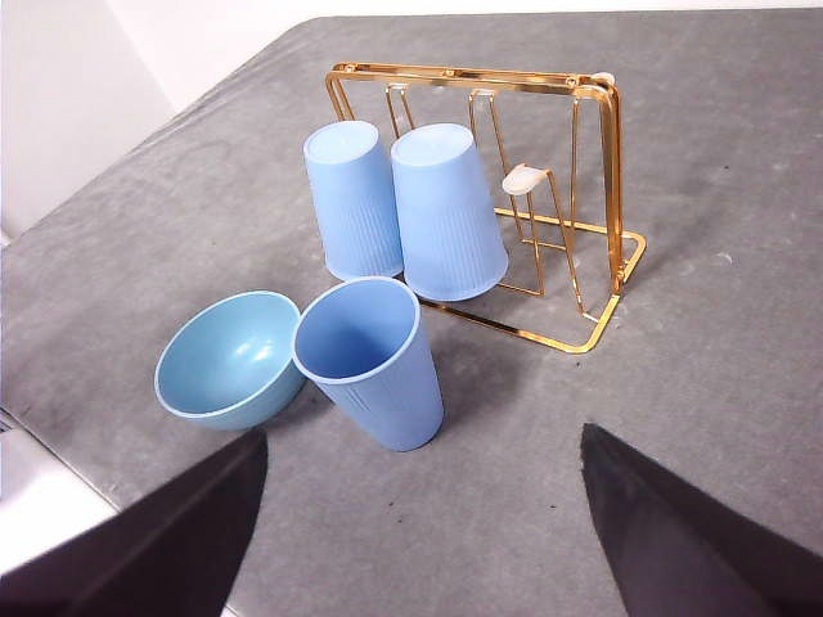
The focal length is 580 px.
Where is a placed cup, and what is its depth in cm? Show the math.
Pixel: (358, 343)
Edges: (319, 297), (443, 411)
Span in the image = sqrt((443 - 319)^2 + (411 - 297)^2) = 168 px
Real span: about 11.6 cm
Depth = focal length * real span / span in the image = 580 * 11.6 / 168 = 40.0 cm
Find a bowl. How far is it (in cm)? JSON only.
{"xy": [226, 373], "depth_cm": 48.9}
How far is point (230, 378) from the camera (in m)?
0.49
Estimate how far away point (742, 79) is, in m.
0.58
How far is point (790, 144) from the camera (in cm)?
49.8
